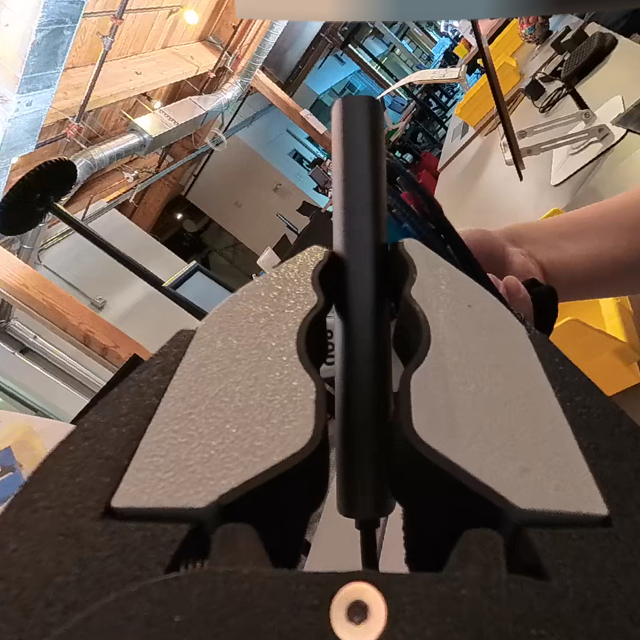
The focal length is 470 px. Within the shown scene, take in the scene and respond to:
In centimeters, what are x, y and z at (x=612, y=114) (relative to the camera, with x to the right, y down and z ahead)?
(60.2, -42.5, 87.5)

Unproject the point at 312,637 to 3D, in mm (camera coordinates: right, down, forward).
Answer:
(0, 32, 51)

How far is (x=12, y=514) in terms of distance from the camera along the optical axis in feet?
0.224

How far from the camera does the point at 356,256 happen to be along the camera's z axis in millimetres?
123

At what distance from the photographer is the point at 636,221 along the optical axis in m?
0.285

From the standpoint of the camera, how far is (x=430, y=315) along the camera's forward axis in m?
0.097

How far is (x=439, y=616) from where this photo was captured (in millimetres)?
51

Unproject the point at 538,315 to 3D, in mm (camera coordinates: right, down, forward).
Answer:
(119, -4, 242)

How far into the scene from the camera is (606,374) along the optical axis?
1.308ft

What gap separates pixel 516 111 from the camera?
1.558 metres

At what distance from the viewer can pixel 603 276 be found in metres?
0.292

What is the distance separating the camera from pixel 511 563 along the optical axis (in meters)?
0.064
